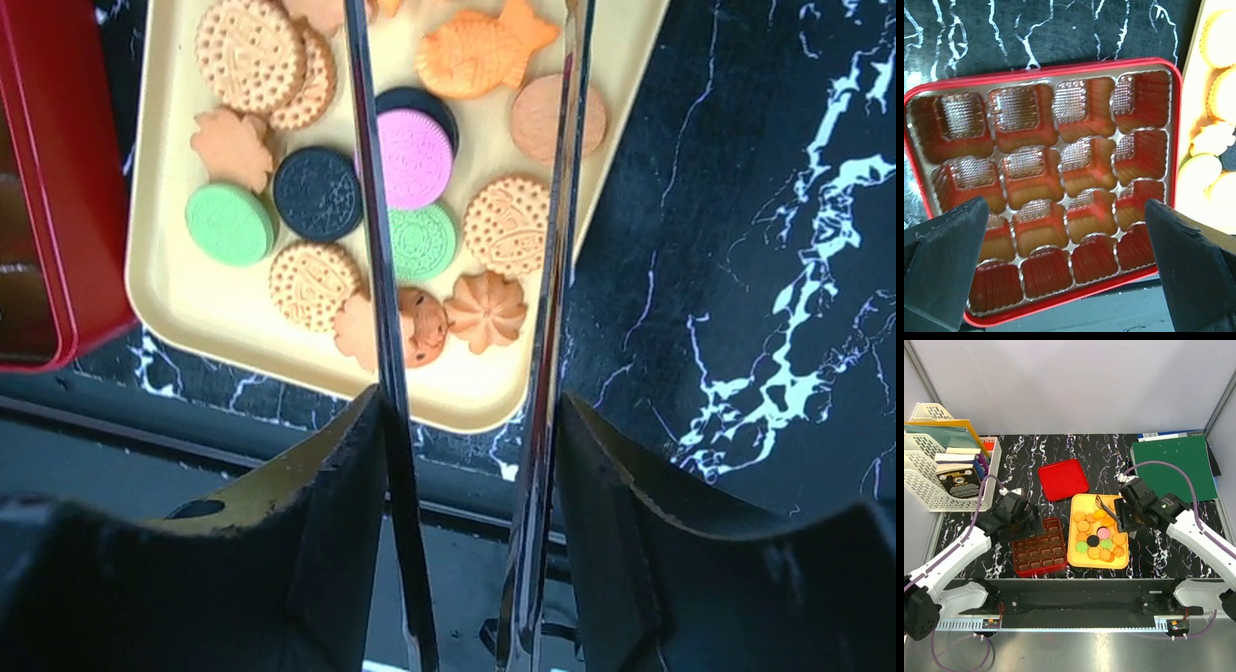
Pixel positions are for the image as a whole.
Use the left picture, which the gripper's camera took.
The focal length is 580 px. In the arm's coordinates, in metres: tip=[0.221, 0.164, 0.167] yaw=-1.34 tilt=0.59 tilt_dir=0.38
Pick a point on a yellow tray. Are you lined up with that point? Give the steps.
Yellow tray: at (185, 287)
Spot straight below the gripper: (504, 277)
Error right in the image ≈ -0.173 m
Error up in the image ≈ -0.008 m
Image right, in the arm's axes = (cos(yaw), sin(yaw)) = (cos(-1.34), sin(-1.34)) = (0.229, -0.973)
Image up, in the arm's axes = (-sin(yaw), cos(yaw)) = (0.973, 0.229)
Move = error right × image right + error up × image up = -0.173 × (0.229, -0.973) + (-0.008) × (0.973, 0.229) = (-0.047, 0.166) m
Target = tip + move = (0.221, 0.164) + (-0.047, 0.166) = (0.174, 0.330) m
Distance to move = √((-0.047)² + 0.166²) = 0.173 m
Lined up (within 0.02 m)? 0.173 ≥ 0.02, so no
